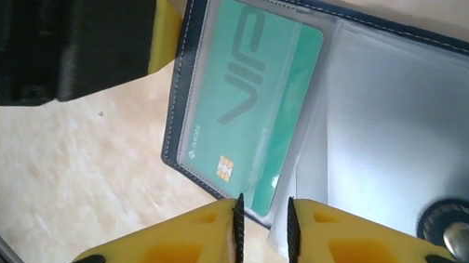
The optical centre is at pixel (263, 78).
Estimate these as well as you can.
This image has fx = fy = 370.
Along the camera's axes (x right, y down, z forward), how many millimetres is the wallet from the gripper's fingertips in x, in y, and in z? Make each value positive if it lies on that axis's positive side of the fingertips. Answer: [43, -20, 40]
Please provide the x, y, z coordinates, in millimetres, of the teal credit card in a frame centered at the closed fingertips of the gripper and aligned with the camera (x right, y down, z forward). Answer: [-1, -45, 62]
